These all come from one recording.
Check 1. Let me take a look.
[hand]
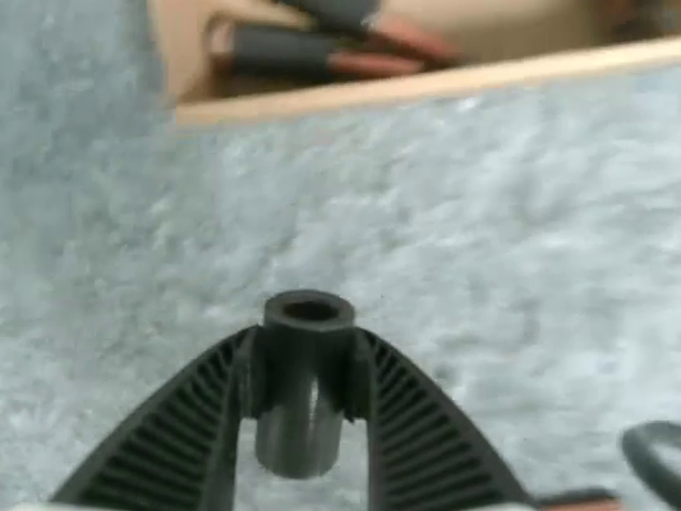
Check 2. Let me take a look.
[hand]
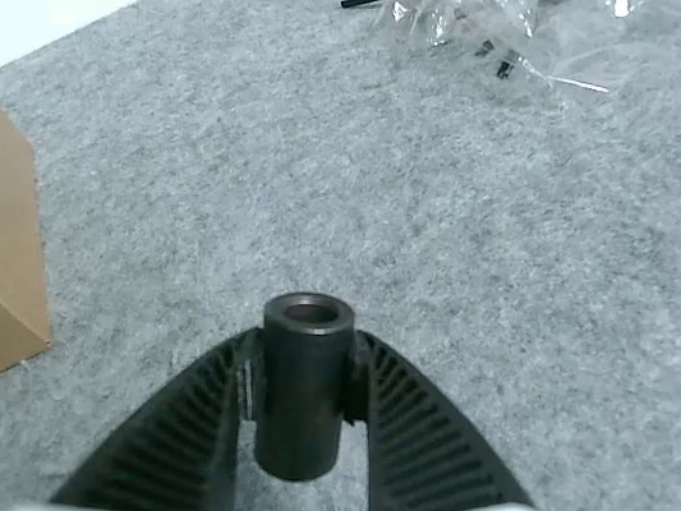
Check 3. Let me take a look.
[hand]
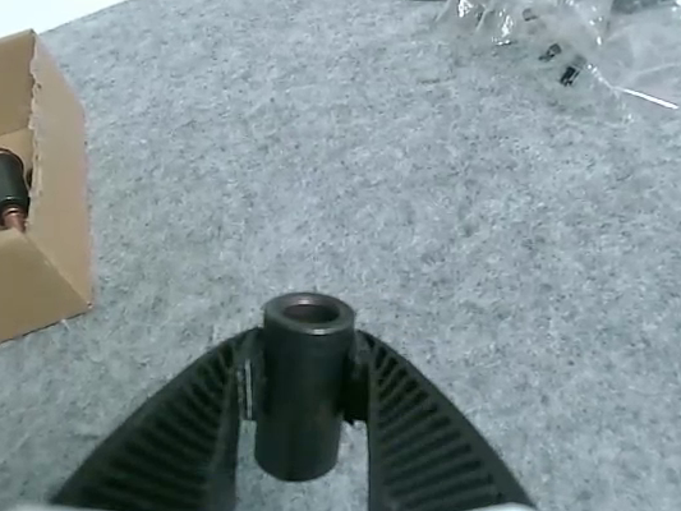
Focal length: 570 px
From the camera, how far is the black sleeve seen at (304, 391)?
122 mm.

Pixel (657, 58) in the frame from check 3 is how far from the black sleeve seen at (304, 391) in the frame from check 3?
244 mm.

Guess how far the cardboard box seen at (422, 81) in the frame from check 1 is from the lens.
163 mm.

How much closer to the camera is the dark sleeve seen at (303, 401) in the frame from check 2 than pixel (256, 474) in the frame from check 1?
130 mm.

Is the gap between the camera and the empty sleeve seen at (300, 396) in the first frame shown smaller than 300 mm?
Yes.

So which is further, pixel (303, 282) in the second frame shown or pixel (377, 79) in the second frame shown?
Pixel (377, 79) in the second frame shown.

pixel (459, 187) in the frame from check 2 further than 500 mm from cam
No.

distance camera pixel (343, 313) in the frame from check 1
128 mm.

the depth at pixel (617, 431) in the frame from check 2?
175 mm.

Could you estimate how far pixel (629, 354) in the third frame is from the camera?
191 mm.

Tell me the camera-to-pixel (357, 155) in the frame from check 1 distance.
219 mm.

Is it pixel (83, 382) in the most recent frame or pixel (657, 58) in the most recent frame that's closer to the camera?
Pixel (83, 382) in the most recent frame.

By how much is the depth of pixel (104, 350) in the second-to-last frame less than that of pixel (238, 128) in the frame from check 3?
64 mm.

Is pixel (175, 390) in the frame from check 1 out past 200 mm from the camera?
No.

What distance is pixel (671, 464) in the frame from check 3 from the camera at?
170 mm.

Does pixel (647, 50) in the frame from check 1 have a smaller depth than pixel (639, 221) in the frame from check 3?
Yes.

